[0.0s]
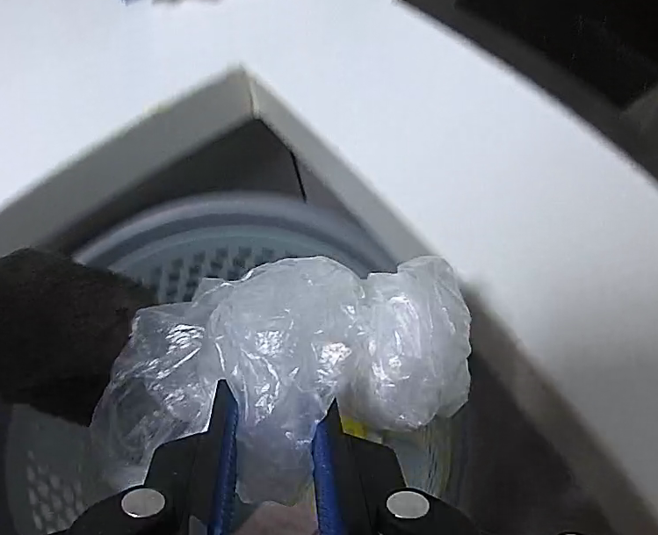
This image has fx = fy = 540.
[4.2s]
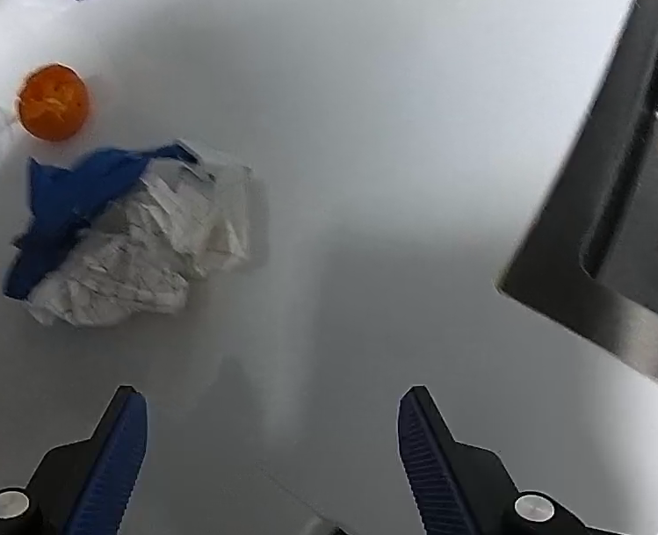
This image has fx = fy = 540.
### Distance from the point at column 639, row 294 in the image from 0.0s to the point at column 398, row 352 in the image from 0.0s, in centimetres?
approximately 10.8 cm

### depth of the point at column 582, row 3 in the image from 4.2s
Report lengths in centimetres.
approximately 25.7 cm

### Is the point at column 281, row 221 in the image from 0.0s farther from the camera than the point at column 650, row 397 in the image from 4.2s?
yes

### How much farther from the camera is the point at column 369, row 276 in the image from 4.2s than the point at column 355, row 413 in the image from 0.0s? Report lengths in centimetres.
8.1 cm

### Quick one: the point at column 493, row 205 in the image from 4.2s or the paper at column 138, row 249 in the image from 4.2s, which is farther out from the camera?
the point at column 493, row 205 in the image from 4.2s

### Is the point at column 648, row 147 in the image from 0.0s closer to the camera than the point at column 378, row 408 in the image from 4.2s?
no

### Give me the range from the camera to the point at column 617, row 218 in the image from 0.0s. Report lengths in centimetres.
approximately 18.5 cm

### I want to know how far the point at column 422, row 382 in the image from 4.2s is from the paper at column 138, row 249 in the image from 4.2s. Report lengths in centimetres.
approximately 10.1 cm

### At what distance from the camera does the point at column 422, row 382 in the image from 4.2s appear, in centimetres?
approximately 17.1 cm

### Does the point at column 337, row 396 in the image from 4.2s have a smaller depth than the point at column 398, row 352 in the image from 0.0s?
no

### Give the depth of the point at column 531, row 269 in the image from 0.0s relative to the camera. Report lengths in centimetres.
approximately 17.9 cm

